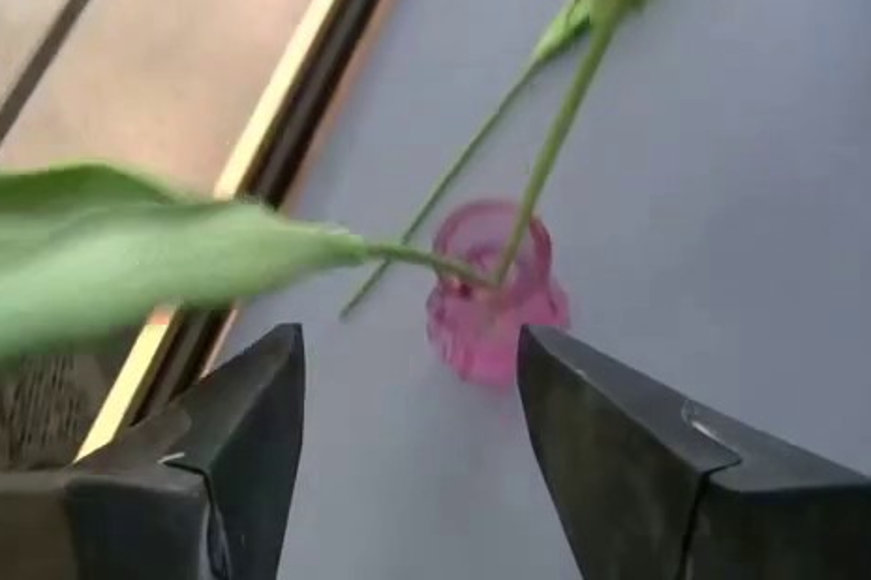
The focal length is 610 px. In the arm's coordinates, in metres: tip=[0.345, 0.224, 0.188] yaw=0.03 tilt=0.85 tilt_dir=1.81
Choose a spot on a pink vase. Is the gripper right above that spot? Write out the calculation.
Pink vase: at (475, 316)
Where the gripper would land: (477, 477)
Offset right in the image ≈ 0.008 m
Offset up in the image ≈ 0.052 m
Image right, in the arm's axes = (cos(yaw), sin(yaw)) = (cos(0.03), sin(0.03)) = (1.000, 0.030)
Image up, in the arm's axes = (-sin(yaw), cos(yaw)) = (-0.030, 1.000)
Move = offset right * image right + offset up * image up = 0.008 * (1.000, 0.030) + 0.052 * (-0.030, 1.000) = (0.006, 0.052) m
New position = tip + move = (0.345, 0.224) + (0.006, 0.052) = (0.351, 0.276) m
Length of the move = sqrt(0.006^2 + 0.052^2) = 0.052 m
Lined up (within 0.02 m)? 0.052 >= 0.02, so no
